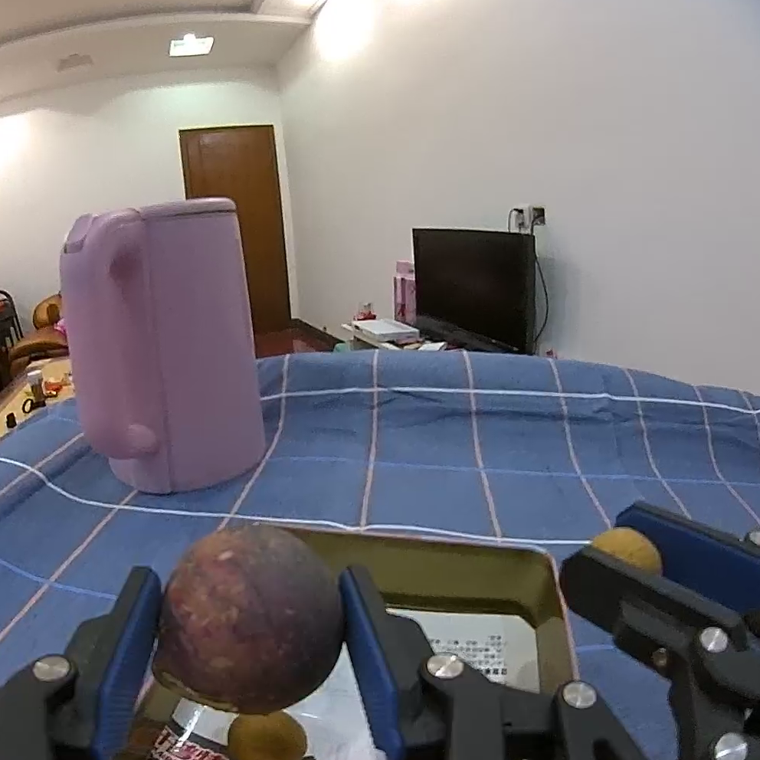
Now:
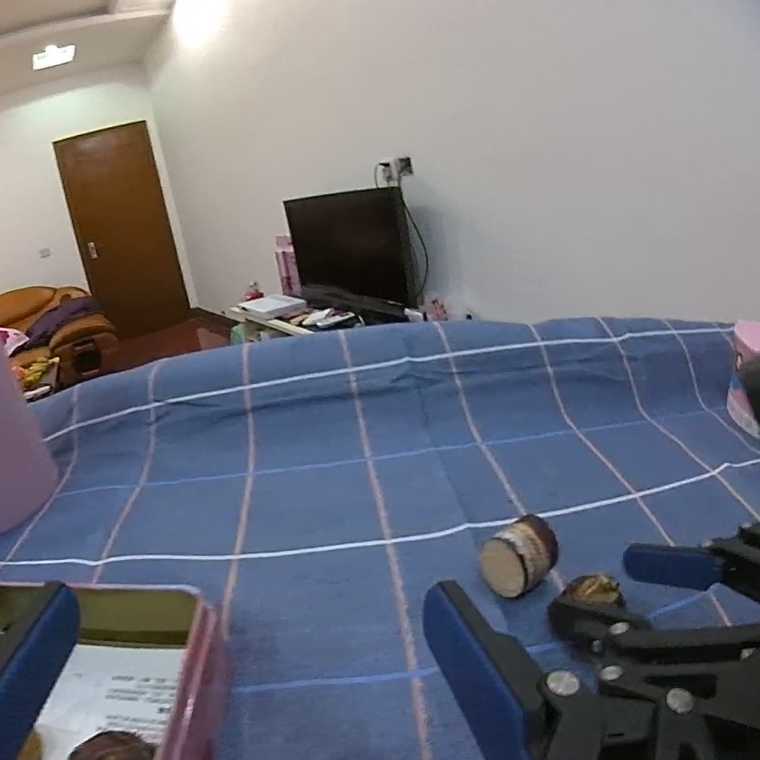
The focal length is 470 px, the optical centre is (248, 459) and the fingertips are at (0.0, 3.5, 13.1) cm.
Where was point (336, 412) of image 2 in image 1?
[544, 430]
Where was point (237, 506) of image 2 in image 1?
[482, 496]
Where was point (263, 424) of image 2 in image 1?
[483, 428]
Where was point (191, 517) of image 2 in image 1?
[440, 499]
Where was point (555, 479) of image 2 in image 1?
[719, 517]
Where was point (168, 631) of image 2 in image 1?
[481, 598]
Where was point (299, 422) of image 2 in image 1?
[513, 432]
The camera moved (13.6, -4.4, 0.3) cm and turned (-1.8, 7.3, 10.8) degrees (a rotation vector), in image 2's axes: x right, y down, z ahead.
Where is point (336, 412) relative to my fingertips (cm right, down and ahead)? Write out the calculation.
In image 1: (544, 430)
Lens distortion: too large to triangulate
Depth by eye: about 37.7 cm
Right of the camera = (x - centre x) * depth / focal length = (336 - 248) * 37.7 / 470 = 7.1 cm
Down from the camera = (y - centre y) * depth / focal length = (412 - 459) * 37.7 / 470 = -3.8 cm
From the fingertips = (right, down, depth) - fingertips = (7.1, -3.8, 37.7) - (0.0, 3.5, 13.1) = (7.1, -7.3, 24.6) cm
Between the fingers? no
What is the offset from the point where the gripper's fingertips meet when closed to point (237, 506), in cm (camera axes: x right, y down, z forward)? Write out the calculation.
In image 1: (482, 496)
Lens distortion: too large to triangulate
Depth by eye: about 32.3 cm
Right of the camera = (x - centre x) * depth / focal length = (237 - 248) * 32.3 / 470 = -0.8 cm
Down from the camera = (y - centre y) * depth / focal length = (506 - 459) * 32.3 / 470 = 3.2 cm
From the fingertips = (right, down, depth) - fingertips = (-0.8, 3.2, 32.3) - (0.0, 3.5, 13.1) = (-0.8, -0.3, 19.2) cm
Between the fingers? no
